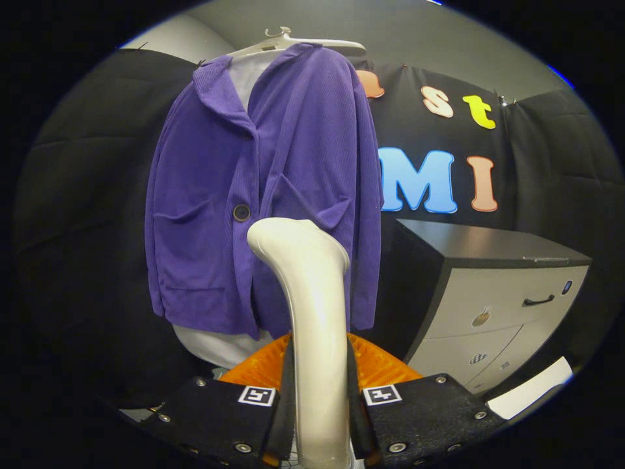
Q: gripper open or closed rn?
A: Closed around an object
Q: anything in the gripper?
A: Yes, it's holding a cream-white device with a curved head that looks like a handheld steamer.
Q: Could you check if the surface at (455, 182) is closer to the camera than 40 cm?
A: no
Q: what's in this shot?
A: A gripper holds a cream-white curved device, likely a garment steamer, in front of a purple jacket on a hanger, with a cabinet and colourful letters on a black backdrop behind.
